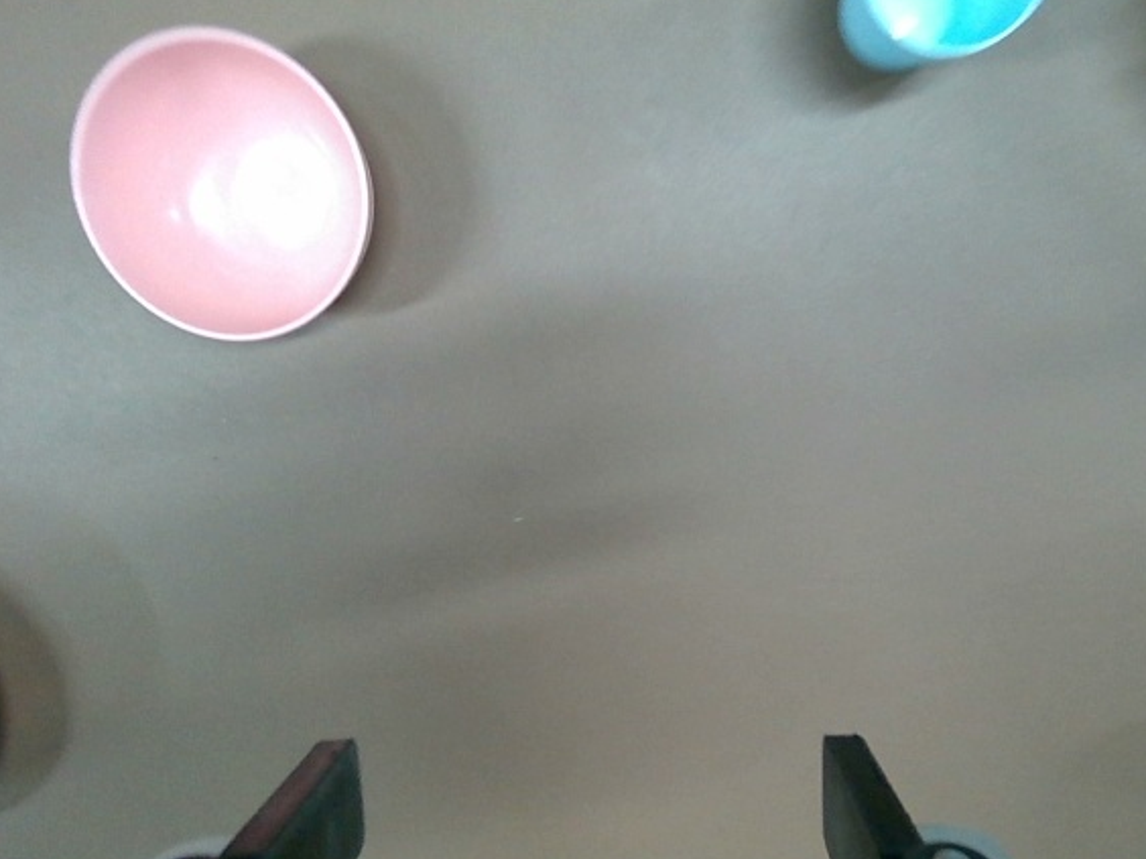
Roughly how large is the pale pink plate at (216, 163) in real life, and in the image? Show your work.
Physical span: about 13.6 cm
Edges: (120, 282), (318, 84)
Span in pixels = sqrt((318 - 120)^2 + (282 - 84)^2) = 280 px
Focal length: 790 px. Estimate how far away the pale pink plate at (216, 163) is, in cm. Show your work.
Distance from the camera = focal length * physical span / span in pixels = 790 * 13.6 / 280 = 38.4 cm
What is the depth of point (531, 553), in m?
0.458
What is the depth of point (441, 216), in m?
0.407
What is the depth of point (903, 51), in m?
0.346
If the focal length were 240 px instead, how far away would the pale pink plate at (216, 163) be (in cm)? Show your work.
Distance from the camera = focal length * physical span / span in pixels = 240 * 13.6 / 280 = 11.7 cm
